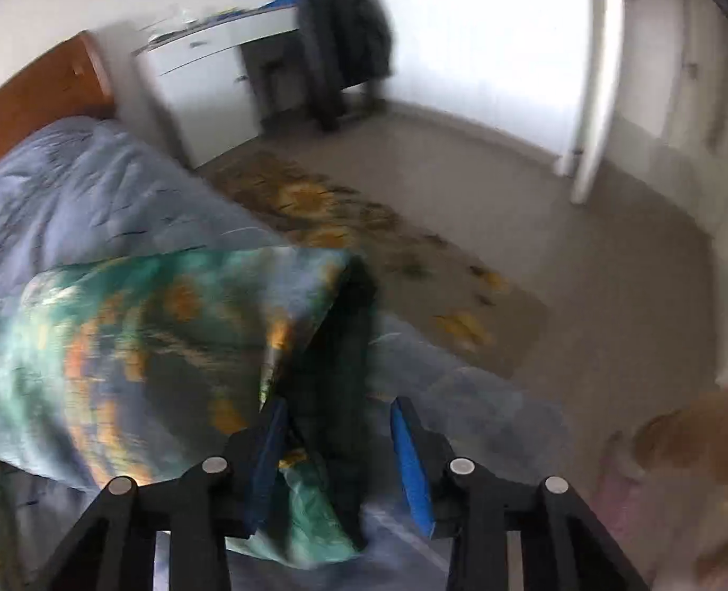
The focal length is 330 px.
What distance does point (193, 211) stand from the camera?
27.2 cm

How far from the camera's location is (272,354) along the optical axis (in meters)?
0.119

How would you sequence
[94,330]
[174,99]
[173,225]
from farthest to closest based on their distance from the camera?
[174,99] > [173,225] > [94,330]

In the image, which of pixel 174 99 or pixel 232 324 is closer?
pixel 232 324

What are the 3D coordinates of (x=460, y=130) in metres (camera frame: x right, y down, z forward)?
(0.516, -0.863, 1.489)

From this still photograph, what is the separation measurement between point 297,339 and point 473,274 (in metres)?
0.822

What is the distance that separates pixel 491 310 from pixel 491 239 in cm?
28.5

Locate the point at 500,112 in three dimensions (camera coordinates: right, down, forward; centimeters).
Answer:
(65.8, -86.7, 125.9)

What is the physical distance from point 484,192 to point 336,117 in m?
0.858

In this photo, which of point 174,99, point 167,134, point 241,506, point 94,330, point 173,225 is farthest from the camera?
point 167,134

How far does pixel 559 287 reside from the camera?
818mm

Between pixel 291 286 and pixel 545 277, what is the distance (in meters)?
0.905

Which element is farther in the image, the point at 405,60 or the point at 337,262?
the point at 405,60

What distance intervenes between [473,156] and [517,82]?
43.0cm

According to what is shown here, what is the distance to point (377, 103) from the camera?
172.8 cm

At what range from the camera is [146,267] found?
15.3 centimetres

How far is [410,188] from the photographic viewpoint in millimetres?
1159

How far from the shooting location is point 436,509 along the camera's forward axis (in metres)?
0.061

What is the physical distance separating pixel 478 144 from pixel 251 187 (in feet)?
3.491

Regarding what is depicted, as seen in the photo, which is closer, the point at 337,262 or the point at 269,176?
the point at 337,262

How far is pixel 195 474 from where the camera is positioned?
0.061 metres

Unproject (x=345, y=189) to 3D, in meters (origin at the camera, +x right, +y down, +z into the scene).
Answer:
(-0.064, -0.396, 1.168)

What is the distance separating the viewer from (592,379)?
63.2 centimetres
